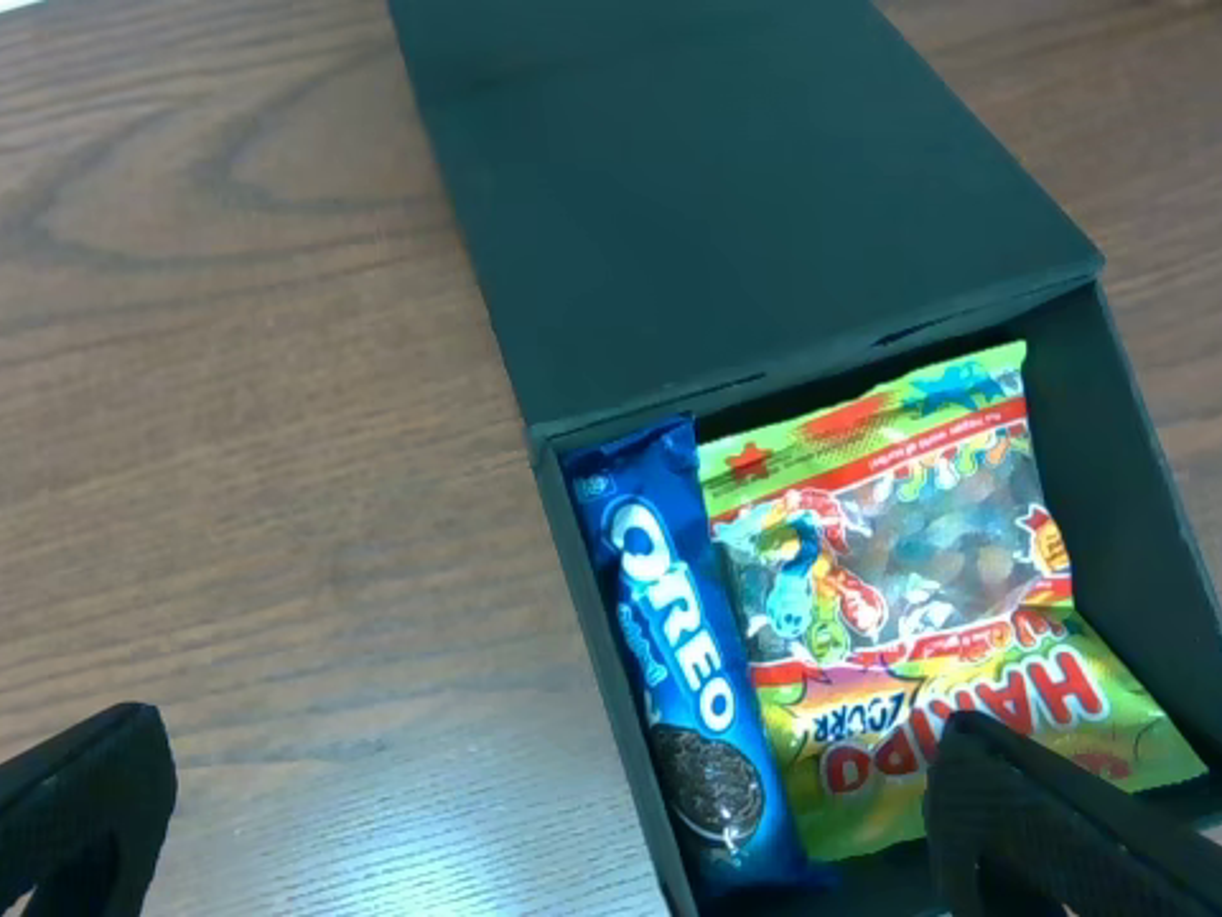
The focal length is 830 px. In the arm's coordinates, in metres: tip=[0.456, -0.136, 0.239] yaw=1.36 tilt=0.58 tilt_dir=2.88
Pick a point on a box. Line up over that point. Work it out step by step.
Box: at (759, 227)
Where the gripper would land: (520, 617)
Offset right in the picture ≈ 0.083 m
Offset up in the picture ≈ 0.142 m
Picture right, in the arm's axes = (cos(yaw), sin(yaw)) = (cos(1.36), sin(1.36)) = (0.209, 0.978)
Picture up, in the arm's axes = (-sin(yaw), cos(yaw)) = (-0.978, 0.209)
Move = offset right * picture right + offset up * picture up = 0.083 * (0.209, 0.978) + 0.142 * (-0.978, 0.209) = (-0.122, 0.111) m
Target = tip + move = (0.456, -0.136) + (-0.122, 0.111) = (0.334, -0.025) m
Length of the move = sqrt((-0.122)^2 + 0.111^2) = 0.165 m
Already lined up (within 0.02 m)? 0.165 >= 0.02, so no
